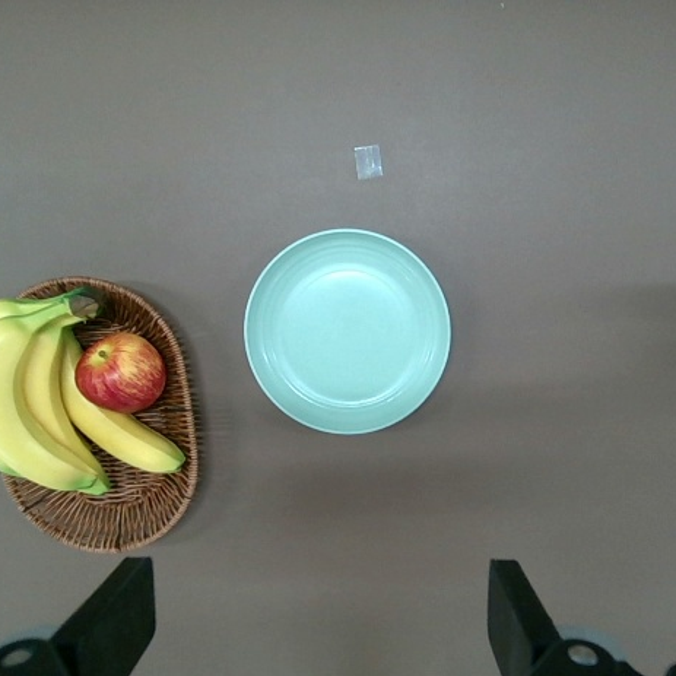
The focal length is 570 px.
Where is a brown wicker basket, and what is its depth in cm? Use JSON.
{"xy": [142, 504], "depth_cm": 59.0}
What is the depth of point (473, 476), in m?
0.58
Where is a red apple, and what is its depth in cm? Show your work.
Position in the image: (118, 371)
Opposite edges: (83, 352), (160, 391)
Apparent size = √((160 - 83)² + (391 - 352)²) = 86 px
Actual size ≈ 7.9 cm
Distance from the camera = focal length · actual size / apparent size = 570 · 7.9 / 86 = 52.4 cm
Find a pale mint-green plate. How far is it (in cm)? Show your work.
Position in the image: (346, 314)
Opposite edges: (244, 331), (450, 331)
Apparent size = 450 - 244 = 206 px
Actual size ≈ 19.8 cm
Distance from the camera = focal length · actual size / apparent size = 570 · 19.8 / 206 = 54.8 cm
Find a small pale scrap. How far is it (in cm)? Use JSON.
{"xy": [365, 154], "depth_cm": 54.3}
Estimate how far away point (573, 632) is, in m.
0.60
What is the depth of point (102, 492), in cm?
56.3
